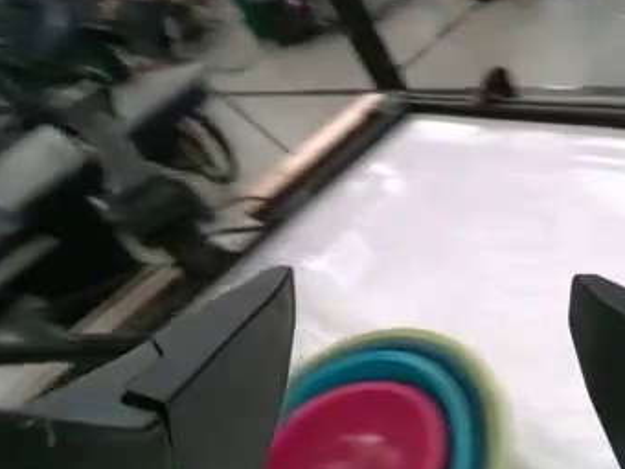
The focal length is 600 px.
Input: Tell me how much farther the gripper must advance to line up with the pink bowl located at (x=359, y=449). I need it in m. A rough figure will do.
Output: 0.20 meters
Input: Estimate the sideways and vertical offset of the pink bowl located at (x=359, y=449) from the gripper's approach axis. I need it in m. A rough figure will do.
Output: left by 0.02 meters, then down by 0.23 meters
